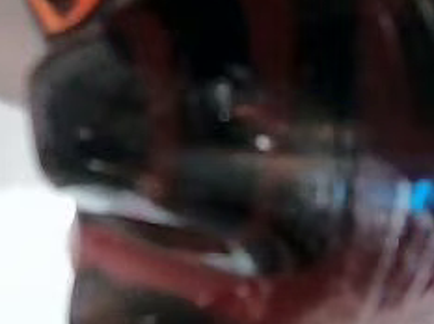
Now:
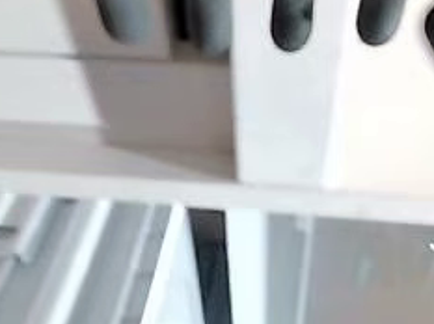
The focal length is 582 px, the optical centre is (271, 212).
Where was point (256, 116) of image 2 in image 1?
out of view
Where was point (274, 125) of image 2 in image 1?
out of view
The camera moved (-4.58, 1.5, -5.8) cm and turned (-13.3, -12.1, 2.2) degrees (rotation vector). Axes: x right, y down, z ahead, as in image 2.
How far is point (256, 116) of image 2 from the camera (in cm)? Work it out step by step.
Match in image 1: out of view, so can't triangulate
Estimated depth ≈ 22.4 cm
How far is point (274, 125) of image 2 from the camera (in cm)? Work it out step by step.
Match in image 1: out of view, so can't triangulate
Estimated depth ≈ 22.8 cm
